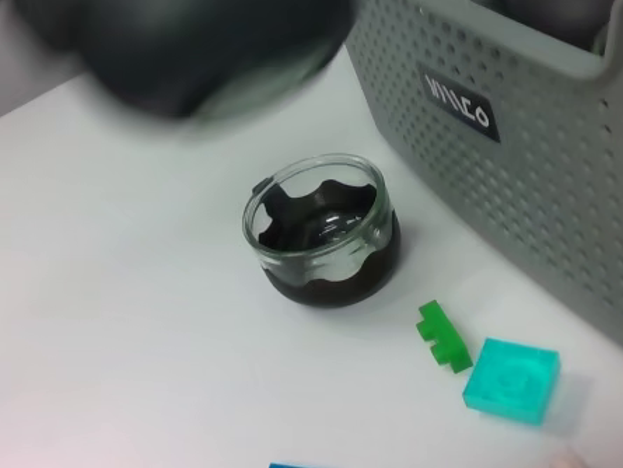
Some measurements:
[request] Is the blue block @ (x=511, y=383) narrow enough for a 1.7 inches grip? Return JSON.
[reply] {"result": true}
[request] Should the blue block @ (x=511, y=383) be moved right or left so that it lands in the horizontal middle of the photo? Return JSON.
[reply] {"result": "left"}
